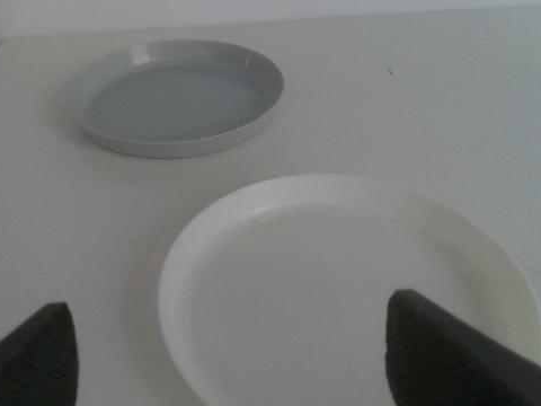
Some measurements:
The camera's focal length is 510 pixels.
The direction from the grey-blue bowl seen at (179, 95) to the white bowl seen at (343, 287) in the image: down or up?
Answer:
down
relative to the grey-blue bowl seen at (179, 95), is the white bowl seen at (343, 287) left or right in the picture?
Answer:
right
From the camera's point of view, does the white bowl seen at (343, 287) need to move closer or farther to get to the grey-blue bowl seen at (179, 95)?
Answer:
farther
